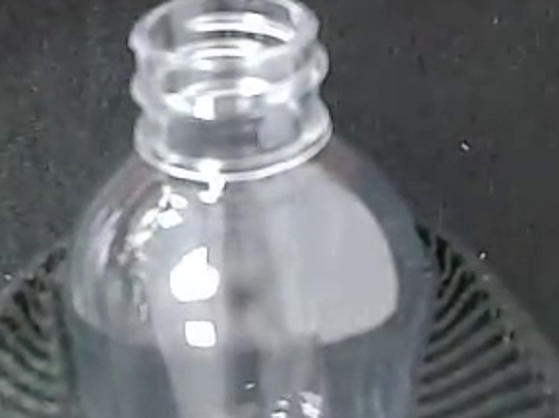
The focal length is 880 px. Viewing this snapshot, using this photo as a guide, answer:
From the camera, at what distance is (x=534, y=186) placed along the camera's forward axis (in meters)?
0.172

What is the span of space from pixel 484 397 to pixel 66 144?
0.098 meters

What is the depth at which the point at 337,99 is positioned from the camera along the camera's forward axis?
16.9 centimetres

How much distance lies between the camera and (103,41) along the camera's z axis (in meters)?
0.166

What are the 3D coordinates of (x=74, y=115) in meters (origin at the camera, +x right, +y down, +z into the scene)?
(-0.039, -0.018, 0.166)

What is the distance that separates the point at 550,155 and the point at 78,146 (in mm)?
92

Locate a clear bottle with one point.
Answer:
(238, 339)

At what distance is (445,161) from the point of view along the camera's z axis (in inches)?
6.73

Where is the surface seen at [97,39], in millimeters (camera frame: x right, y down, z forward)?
(-35, -32, 166)

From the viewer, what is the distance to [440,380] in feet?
0.334

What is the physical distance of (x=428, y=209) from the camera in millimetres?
171

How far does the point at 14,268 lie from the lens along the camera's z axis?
0.544 feet

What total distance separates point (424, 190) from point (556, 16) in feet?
0.144

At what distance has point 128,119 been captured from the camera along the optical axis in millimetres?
167

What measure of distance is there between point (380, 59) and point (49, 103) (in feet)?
0.209
